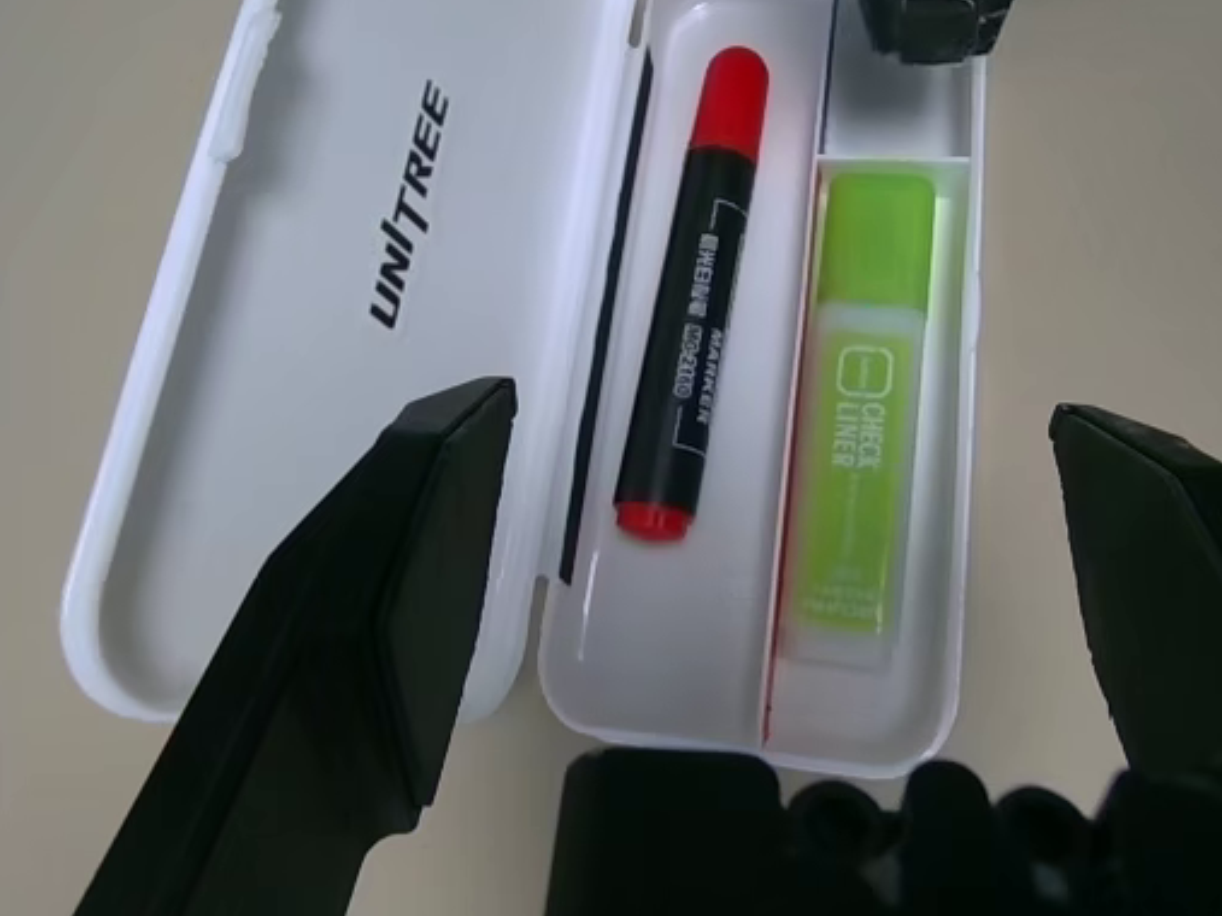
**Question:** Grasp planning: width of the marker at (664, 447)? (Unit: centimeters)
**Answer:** 1.7 cm

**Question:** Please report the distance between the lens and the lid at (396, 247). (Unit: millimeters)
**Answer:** The lid at (396, 247) sits about 190 mm away.

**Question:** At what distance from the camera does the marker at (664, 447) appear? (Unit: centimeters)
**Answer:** 20.8 cm or so.

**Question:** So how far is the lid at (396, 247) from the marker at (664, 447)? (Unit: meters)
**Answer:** Just about 0.069 m.

